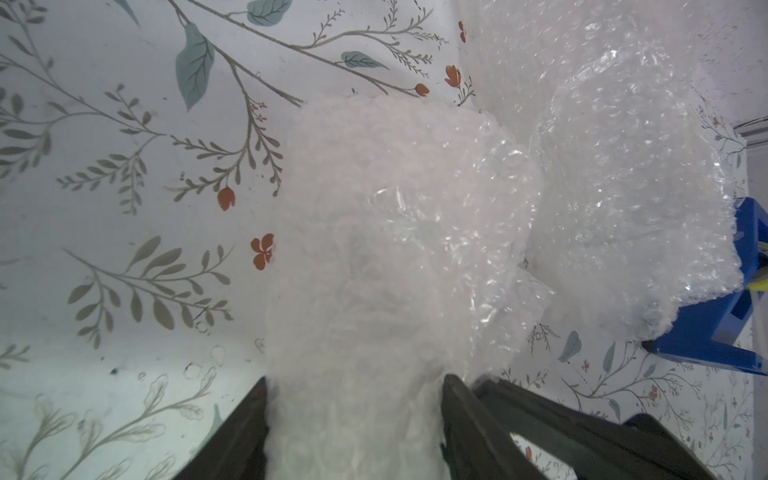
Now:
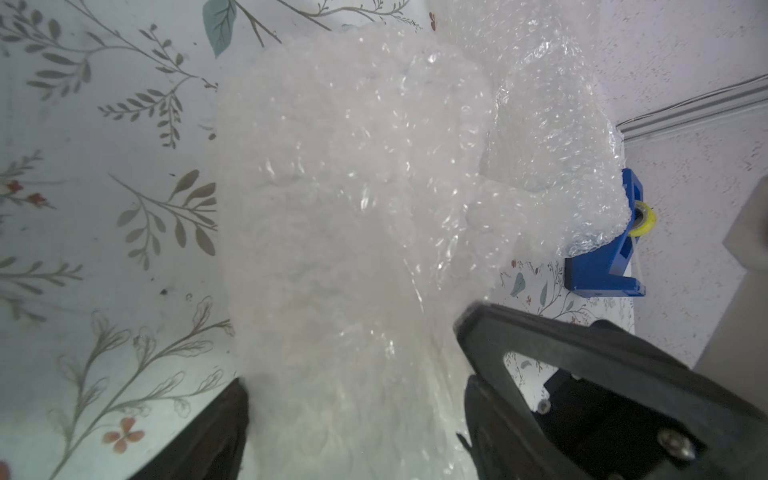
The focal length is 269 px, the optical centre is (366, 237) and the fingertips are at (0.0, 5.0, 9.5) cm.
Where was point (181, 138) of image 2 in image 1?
[142, 203]
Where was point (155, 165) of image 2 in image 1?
[113, 234]
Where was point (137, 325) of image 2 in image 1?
[83, 408]
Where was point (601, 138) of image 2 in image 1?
[697, 178]
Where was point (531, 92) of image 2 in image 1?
[588, 118]
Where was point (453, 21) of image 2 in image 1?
[483, 32]
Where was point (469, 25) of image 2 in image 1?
[504, 36]
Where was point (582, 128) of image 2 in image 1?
[666, 166]
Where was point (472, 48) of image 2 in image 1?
[507, 64]
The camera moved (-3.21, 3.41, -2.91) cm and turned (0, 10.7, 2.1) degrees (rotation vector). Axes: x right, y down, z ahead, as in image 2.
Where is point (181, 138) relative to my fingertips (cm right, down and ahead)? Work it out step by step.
Same point in image 1: (142, 203)
Lens distortion: small
With the camera's turn undone = (142, 203) rotated by (0, -10.7, -2.1) degrees = (38, 207)
Parallax in x = 38 - 181 = -143 px
Pixels from centre = 38 - 366 = -328 px
Depth = (focal length · move right - pixels from centre · move ahead) / parallax = (269 · (-3.21) - (-328) · (-2.91)) / (-143) = (-863.49 - 954.48) / (-143) = -1817.97 / (-143) = 12.7 cm
Right of the camera ≈ -8.8 cm
Down from the camera ≈ -4.4 cm
Offset = (right, down, depth) - fingertips = (-8.8, -4.4, 12.7) - (0.0, 5.0, 9.5) = (-8.8, -9.4, 3.2) cm
Between the fingers? no
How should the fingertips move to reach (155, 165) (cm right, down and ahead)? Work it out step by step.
Same point in image 1: (113, 234)
Lens distortion: small
With the camera's turn undone = (113, 234) rotated by (0, -10.7, -2.1) degrees = (-3, 246)
Parallax in x = -3 - 155 = -158 px
Pixels from centre = -3 - 366 = -369 px
Depth = (focal length · move right - pixels from centre · move ahead) / parallax = (269 · (-3.21) - (-369) · (-2.91)) / (-158) = (-863.49 - 1073.79) / (-158) = -1937.28 / (-158) = 12.3 cm
Right of the camera ≈ -9.7 cm
Down from the camera ≈ -3.1 cm
Offset = (right, down, depth) - fingertips = (-9.7, -3.1, 12.3) - (0.0, 5.0, 9.5) = (-9.7, -8.1, 2.8) cm
Between the fingers? no
